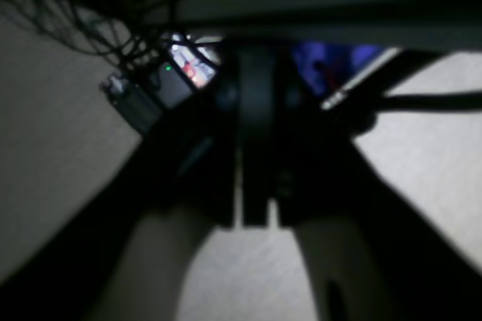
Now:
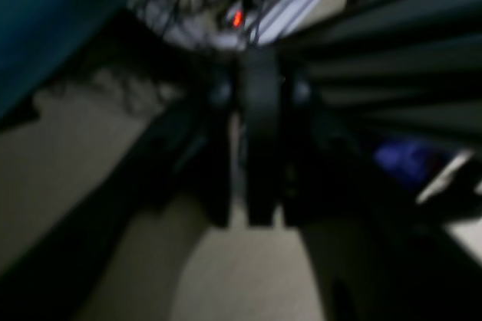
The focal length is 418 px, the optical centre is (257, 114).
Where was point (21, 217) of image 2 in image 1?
out of view
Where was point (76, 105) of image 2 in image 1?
out of view
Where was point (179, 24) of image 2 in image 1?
out of view
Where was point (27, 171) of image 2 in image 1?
out of view
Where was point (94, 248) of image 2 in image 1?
on the gripper
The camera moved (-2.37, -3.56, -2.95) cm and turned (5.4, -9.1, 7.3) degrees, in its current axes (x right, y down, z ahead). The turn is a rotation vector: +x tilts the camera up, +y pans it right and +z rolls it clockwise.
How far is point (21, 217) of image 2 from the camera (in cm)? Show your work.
Same point in image 1: out of view, so can't triangulate
Estimated depth ≈ 93.3 cm
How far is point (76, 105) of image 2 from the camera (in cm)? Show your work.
Same point in image 1: out of view, so can't triangulate
Estimated depth ≈ 92.7 cm
